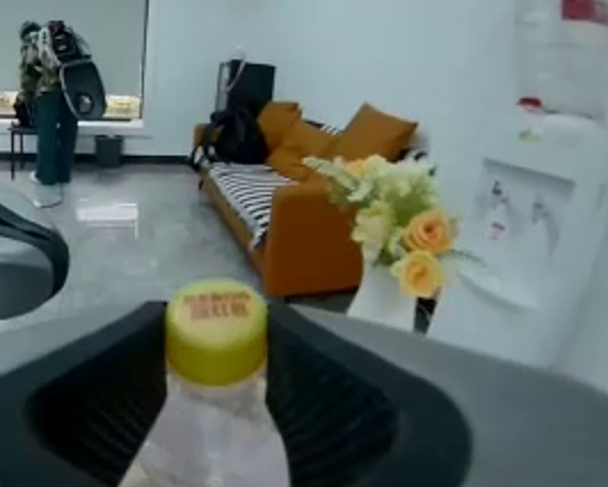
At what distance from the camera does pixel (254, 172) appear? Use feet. about 6 feet
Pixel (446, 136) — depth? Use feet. about 4 feet
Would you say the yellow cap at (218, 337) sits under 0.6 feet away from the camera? yes
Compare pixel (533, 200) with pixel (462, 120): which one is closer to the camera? pixel (533, 200)
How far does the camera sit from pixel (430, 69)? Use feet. about 4 feet
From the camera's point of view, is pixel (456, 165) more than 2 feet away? yes
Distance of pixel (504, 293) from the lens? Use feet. about 3 feet
